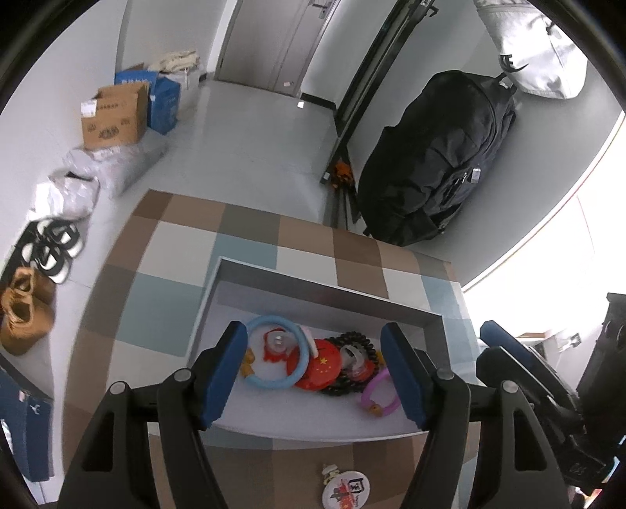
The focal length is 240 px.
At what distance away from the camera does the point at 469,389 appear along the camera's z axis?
6.2cm

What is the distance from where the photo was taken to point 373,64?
4.324 ft

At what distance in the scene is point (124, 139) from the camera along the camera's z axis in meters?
0.61

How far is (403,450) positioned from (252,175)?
106.7 centimetres

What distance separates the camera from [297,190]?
103.3 centimetres

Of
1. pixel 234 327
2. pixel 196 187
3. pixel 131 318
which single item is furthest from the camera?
pixel 196 187

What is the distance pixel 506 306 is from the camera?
0.38 m

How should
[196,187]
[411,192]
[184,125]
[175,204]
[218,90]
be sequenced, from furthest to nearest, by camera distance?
1. [218,90]
2. [184,125]
3. [196,187]
4. [411,192]
5. [175,204]

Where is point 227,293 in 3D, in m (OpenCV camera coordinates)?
(-0.063, 0.020, 0.171)

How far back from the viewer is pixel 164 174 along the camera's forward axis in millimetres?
803

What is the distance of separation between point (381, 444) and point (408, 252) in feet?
0.81

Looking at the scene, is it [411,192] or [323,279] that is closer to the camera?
[323,279]

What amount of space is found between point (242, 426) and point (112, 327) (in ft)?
0.41

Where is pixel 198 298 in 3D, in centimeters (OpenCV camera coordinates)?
(-9.4, 2.6, 18.2)

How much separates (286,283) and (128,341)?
13.2 cm

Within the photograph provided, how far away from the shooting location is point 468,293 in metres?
0.44

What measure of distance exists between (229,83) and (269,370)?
2487mm

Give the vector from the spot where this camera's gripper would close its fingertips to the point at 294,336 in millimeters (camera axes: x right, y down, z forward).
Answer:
(-13, 18, 48)

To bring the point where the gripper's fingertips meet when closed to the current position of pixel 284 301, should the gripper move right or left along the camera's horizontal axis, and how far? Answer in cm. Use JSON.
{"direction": "left", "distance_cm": 2.0}

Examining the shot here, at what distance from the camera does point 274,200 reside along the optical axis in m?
0.94

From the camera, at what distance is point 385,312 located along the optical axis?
7.13 inches

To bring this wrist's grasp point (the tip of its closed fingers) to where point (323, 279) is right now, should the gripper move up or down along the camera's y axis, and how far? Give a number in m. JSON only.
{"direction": "up", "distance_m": 0.022}

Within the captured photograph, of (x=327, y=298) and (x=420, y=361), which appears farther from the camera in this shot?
(x=327, y=298)

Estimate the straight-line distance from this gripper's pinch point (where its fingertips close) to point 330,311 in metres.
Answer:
0.06

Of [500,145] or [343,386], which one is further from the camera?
[500,145]

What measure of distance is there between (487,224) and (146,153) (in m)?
1.12

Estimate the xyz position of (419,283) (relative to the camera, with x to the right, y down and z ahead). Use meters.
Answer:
(0.140, 0.021, 0.293)
